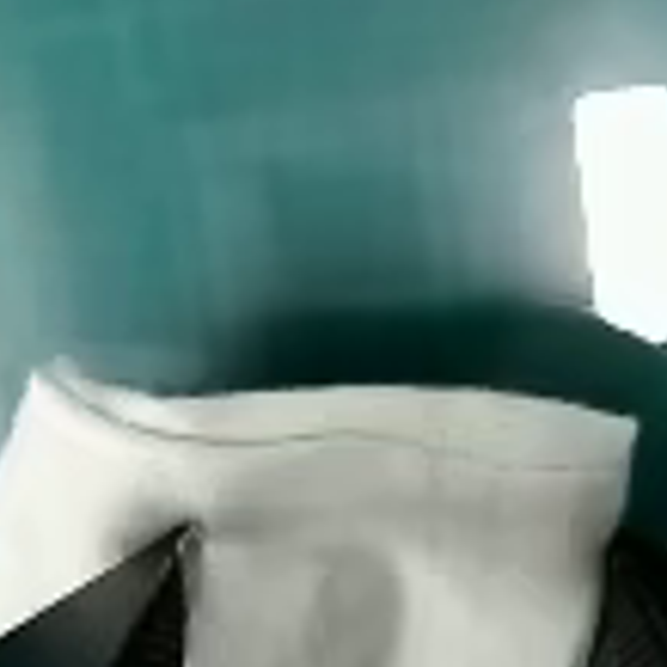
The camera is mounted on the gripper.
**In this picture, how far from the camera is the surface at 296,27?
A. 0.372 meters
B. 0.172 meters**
B

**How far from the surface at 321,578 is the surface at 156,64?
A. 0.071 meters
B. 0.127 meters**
A

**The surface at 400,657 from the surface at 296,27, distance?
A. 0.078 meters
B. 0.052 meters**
A

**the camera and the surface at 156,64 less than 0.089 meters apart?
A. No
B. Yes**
A

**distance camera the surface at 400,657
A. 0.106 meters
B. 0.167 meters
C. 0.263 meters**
B

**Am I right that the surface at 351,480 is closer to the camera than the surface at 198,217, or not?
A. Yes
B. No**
A

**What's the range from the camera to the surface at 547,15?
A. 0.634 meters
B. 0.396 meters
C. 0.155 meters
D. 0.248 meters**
C

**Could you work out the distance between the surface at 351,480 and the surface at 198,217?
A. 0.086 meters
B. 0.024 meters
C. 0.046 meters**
C

